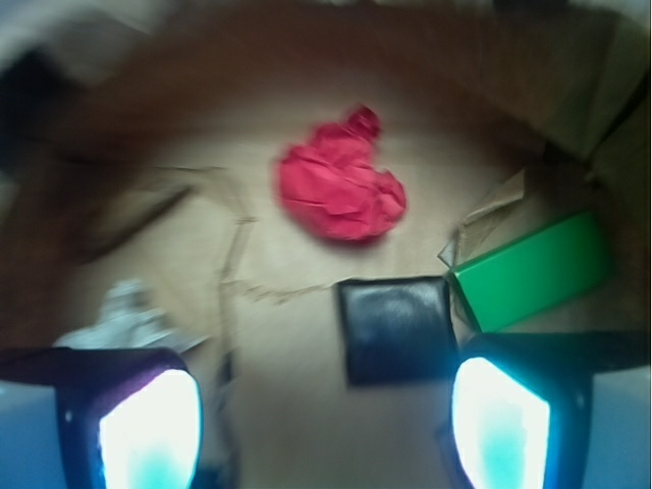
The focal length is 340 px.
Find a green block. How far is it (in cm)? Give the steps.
Location: (557, 262)
Edge pixels: (518, 238), (548, 306)
Apparent size = √((548 - 518)² + (306 - 238)²) = 74 px
Physical size ≈ 3.0 cm
Distance from the camera = focal length · physical size / apparent size = 340 · 3.0 / 74 = 13.8 cm
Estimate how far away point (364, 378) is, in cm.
13.5
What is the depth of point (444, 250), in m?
0.149
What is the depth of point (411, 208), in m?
0.154
